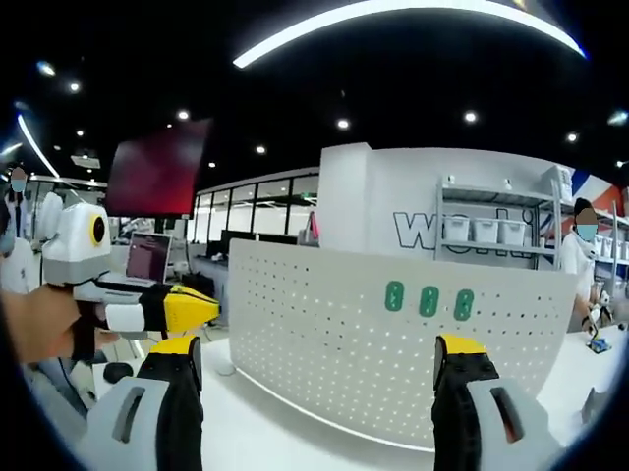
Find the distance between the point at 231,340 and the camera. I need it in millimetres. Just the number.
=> 488
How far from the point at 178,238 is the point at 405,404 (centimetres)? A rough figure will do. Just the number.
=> 562
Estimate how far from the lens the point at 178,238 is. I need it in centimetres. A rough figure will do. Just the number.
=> 446
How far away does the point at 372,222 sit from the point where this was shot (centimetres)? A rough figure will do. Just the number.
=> 276
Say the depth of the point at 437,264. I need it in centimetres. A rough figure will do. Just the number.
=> 25
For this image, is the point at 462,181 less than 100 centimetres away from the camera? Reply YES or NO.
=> NO.
